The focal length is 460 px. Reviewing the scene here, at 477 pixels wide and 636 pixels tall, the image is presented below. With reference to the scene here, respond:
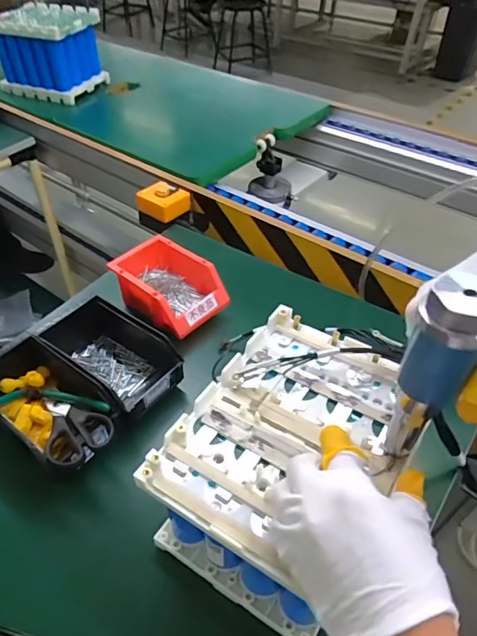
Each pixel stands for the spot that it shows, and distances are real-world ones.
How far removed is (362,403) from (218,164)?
132.6 centimetres

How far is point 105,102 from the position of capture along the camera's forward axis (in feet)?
4.871

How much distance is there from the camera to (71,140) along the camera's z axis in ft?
3.945

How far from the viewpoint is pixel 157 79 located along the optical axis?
1.541 metres

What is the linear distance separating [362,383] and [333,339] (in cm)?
5.9

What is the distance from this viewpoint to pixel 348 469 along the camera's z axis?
0.287 metres

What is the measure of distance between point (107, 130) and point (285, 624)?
146.4 cm

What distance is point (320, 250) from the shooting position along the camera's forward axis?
841mm

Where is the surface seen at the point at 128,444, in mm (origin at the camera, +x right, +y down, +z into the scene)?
(-136, 159, 539)

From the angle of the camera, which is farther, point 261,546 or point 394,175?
point 394,175

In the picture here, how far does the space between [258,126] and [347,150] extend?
34.3cm

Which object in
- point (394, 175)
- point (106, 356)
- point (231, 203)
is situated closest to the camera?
point (106, 356)

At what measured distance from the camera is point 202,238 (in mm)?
885

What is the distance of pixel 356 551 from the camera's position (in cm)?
24.3

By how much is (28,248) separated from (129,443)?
1.679 m

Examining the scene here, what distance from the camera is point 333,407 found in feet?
1.353

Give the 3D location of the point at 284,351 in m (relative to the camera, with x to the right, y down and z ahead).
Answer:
(0.045, 0.037, 0.463)

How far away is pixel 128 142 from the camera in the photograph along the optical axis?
1524mm

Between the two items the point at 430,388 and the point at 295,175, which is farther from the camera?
the point at 295,175

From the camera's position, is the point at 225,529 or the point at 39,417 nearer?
the point at 225,529

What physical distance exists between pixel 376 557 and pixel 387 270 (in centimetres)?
59.0

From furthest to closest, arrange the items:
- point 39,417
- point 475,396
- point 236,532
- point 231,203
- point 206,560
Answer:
point 231,203 → point 39,417 → point 206,560 → point 236,532 → point 475,396

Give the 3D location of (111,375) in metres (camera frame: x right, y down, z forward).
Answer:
(-0.178, 0.084, 0.624)
